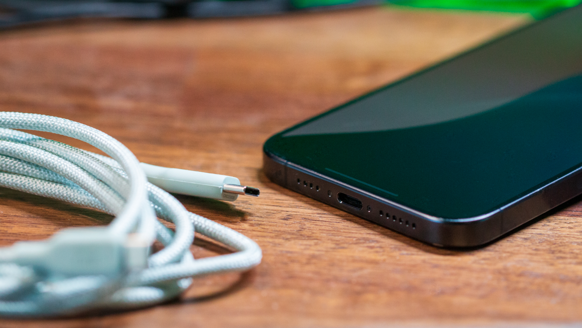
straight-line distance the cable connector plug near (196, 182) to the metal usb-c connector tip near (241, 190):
1.0 centimetres
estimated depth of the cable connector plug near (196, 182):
16.6 centimetres
